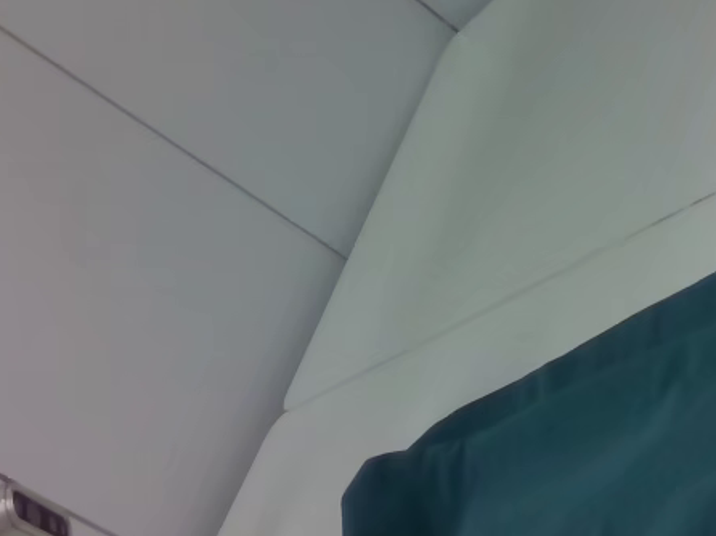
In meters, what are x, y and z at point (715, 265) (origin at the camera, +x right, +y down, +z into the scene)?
(0.180, -0.001, 0.480)

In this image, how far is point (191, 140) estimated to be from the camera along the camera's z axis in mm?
1093

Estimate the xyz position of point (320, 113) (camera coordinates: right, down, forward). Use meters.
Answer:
(-0.046, -0.189, 1.183)

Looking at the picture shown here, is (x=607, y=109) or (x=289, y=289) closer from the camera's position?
(x=607, y=109)

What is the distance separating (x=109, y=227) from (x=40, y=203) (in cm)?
7.0

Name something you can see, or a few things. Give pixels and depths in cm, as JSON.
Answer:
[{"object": "shirt", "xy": [708, 446], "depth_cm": 40.8}]

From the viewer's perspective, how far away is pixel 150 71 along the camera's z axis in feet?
3.576

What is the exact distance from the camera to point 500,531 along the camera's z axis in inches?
20.18

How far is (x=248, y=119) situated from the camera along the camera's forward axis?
3.716ft

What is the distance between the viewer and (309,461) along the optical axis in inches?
33.44

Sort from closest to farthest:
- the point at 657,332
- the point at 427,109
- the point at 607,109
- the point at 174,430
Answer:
1. the point at 657,332
2. the point at 607,109
3. the point at 174,430
4. the point at 427,109

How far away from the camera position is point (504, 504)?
52.3 centimetres

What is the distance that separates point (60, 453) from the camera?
94.9 centimetres

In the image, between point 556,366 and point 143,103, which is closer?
point 556,366

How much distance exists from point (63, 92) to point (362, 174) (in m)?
0.353

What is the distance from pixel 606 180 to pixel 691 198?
11.5cm

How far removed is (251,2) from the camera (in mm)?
1169

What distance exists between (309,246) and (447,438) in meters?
0.539
